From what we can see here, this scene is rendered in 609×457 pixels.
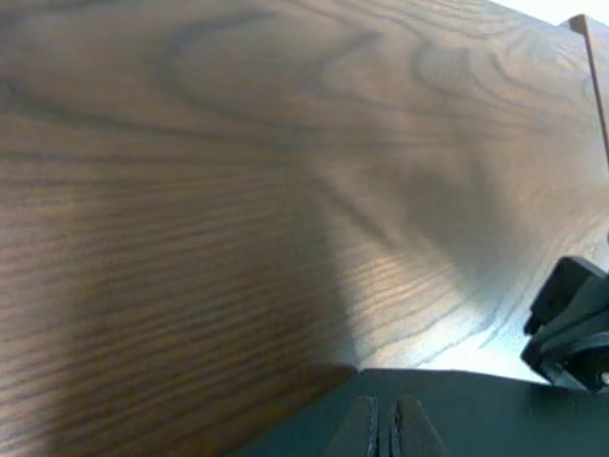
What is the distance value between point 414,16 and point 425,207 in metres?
0.17

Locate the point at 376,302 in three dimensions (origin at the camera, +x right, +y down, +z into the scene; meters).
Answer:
(0.053, 0.054, 0.373)

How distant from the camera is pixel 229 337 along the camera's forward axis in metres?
0.29

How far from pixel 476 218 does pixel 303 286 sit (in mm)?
238

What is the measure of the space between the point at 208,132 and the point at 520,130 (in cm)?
43.0

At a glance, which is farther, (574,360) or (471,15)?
(471,15)

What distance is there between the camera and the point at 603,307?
0.27m

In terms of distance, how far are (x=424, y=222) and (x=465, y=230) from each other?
6.7 centimetres

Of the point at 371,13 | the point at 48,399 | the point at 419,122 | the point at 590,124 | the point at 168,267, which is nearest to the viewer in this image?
the point at 48,399

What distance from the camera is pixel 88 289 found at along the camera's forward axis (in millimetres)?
243

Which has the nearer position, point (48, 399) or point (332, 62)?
point (48, 399)

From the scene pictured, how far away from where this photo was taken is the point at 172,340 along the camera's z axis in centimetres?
26.5

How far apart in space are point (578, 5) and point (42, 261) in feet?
2.65

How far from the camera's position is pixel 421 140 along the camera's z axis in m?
0.44

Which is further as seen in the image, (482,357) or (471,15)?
(471,15)

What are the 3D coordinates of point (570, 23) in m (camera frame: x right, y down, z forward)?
(0.432, -0.337, 0.791)

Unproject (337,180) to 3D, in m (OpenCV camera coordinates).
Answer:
(0.023, -0.034, 0.361)

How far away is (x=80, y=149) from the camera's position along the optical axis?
24.9 centimetres

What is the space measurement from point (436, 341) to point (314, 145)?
19.4cm

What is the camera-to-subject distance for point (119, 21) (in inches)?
10.65

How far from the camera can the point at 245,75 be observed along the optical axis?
31.9 cm

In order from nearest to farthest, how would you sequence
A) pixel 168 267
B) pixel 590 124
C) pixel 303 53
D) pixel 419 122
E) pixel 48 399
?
pixel 48 399 → pixel 168 267 → pixel 303 53 → pixel 419 122 → pixel 590 124

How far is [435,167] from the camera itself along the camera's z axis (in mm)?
450
